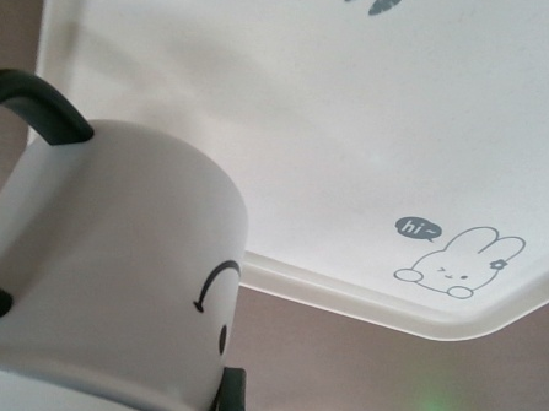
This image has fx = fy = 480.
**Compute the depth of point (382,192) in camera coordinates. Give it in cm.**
About 24.6 centimeters.

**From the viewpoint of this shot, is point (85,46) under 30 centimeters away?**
yep

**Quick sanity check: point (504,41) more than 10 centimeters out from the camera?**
yep

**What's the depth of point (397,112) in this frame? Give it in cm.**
It's 21.2 centimeters away.

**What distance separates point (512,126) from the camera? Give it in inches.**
8.6 inches.

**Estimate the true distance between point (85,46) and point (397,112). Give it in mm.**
roughly 131 millimeters

